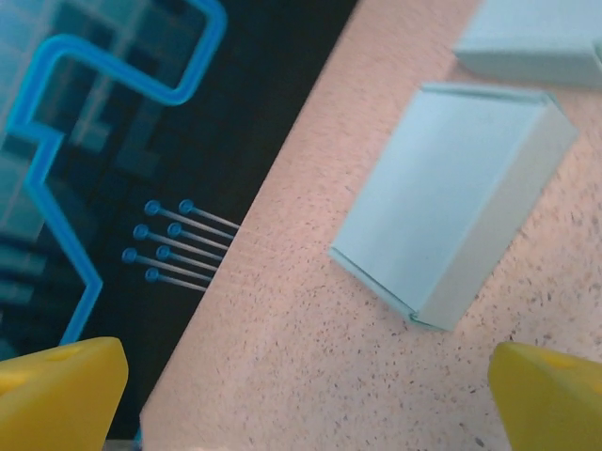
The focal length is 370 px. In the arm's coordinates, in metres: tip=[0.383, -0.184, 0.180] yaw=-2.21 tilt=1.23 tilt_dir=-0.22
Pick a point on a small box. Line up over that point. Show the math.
Small box: at (465, 166)
Where the gripper would land: (557, 409)
Offset right in the picture ≈ 0.007 m, after correcting for the viewing angle (in raw pixels, the point is left of the landing spot)
Offset up in the picture ≈ 0.133 m
Picture right, in the arm's axes = (cos(yaw), sin(yaw)) = (cos(-2.21), sin(-2.21)) = (-0.597, -0.803)
Picture up, in the arm's axes = (-sin(yaw), cos(yaw)) = (0.803, -0.597)
Move = offset right × picture right + offset up × picture up = 0.007 × (-0.597, -0.803) + 0.133 × (0.803, -0.597) = (0.103, -0.085) m
Target = tip + move = (0.383, -0.184) + (0.103, -0.085) = (0.486, -0.269) m
Length of the move = √(0.103² + (-0.085)²) = 0.134 m
Lined up before moving (within 0.02 m)? 0.134 ≥ 0.02, so no
